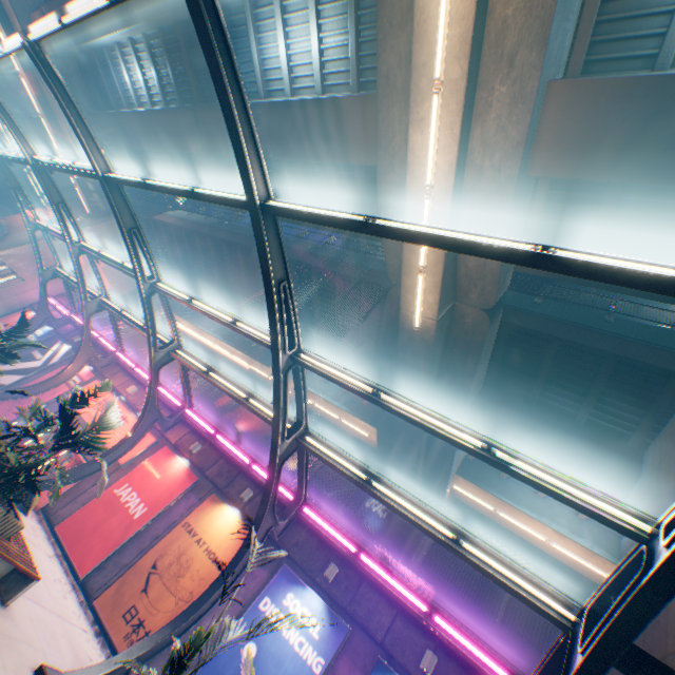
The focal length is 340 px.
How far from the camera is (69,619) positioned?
8.69 meters

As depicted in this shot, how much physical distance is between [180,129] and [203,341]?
1880 centimetres

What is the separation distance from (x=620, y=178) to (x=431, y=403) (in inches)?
397

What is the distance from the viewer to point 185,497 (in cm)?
1290

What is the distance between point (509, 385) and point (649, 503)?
19.3 ft

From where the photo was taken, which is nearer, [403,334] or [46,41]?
[403,334]

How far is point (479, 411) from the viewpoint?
1474 centimetres

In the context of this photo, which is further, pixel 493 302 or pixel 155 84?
pixel 155 84

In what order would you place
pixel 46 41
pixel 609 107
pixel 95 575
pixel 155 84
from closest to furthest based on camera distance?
pixel 609 107 → pixel 95 575 → pixel 155 84 → pixel 46 41

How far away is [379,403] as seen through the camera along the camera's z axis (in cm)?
697

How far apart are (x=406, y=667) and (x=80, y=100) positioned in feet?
123

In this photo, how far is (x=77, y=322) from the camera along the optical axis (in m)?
22.2

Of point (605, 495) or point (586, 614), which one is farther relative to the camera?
point (605, 495)

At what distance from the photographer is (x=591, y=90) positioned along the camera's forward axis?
25.5 ft

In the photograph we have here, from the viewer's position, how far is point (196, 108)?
16.5 meters

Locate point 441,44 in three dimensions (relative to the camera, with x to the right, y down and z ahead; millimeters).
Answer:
(2416, -6805, 7848)

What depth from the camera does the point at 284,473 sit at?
13.4 meters

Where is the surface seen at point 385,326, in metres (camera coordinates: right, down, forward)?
(2.16, -0.50, 15.21)

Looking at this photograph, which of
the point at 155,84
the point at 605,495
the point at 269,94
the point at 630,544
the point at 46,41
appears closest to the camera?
the point at 630,544

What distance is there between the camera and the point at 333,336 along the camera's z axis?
63.4 ft

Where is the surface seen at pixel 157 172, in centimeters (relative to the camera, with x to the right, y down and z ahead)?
(-1343, -1233, 2520)

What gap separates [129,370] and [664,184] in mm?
23185

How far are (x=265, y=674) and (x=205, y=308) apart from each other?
10.0 meters
